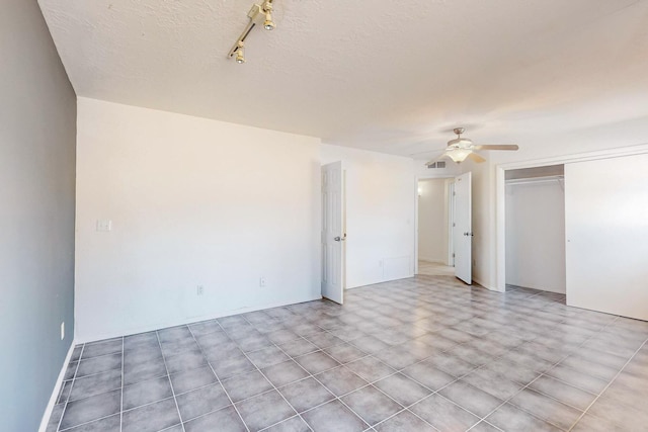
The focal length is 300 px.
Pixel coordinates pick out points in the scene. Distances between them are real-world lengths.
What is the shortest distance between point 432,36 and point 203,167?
284cm

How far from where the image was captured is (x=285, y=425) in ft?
6.16

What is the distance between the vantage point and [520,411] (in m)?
2.01

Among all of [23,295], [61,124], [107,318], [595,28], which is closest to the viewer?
[23,295]

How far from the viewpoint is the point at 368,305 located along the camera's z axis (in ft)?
14.3

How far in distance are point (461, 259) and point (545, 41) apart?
4.60m

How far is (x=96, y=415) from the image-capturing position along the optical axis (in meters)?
1.98

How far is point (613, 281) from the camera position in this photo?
400cm

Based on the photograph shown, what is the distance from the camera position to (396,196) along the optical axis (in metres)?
6.01

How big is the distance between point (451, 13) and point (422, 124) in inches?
86.7

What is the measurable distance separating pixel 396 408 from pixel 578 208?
4132 millimetres

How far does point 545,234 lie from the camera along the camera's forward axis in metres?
5.23

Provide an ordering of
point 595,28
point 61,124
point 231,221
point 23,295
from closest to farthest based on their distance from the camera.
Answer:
1. point 23,295
2. point 595,28
3. point 61,124
4. point 231,221

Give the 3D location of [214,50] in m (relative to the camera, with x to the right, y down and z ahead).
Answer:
(-0.79, -1.20, 2.16)

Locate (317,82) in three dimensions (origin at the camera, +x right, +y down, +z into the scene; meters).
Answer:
(-0.06, -1.20, 2.69)

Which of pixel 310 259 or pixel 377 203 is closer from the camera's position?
pixel 310 259

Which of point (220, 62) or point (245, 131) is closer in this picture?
point (220, 62)

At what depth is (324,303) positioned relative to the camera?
4.46 metres

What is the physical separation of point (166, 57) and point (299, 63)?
3.28ft

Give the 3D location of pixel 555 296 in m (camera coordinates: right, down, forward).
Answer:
(3.72, 1.30, 4.84)

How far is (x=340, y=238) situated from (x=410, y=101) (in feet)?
6.75

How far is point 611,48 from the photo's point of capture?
6.90 feet

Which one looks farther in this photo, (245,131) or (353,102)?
(245,131)
